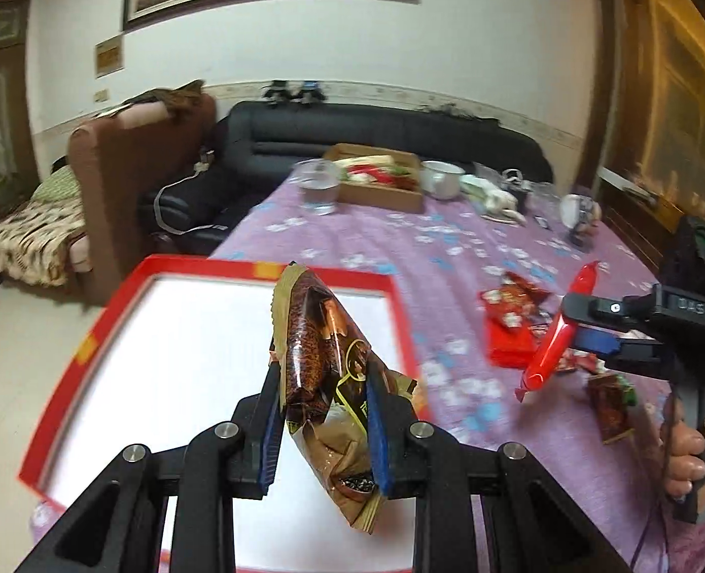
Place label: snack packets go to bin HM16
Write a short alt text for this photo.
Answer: A gripper holds a shiny brown and gold wrapper above a red-framed white board on a table.
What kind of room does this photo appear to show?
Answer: It looks like a living room in a home.
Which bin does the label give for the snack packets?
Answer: HM16
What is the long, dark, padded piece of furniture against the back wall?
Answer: A black sofa
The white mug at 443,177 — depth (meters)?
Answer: 0.57
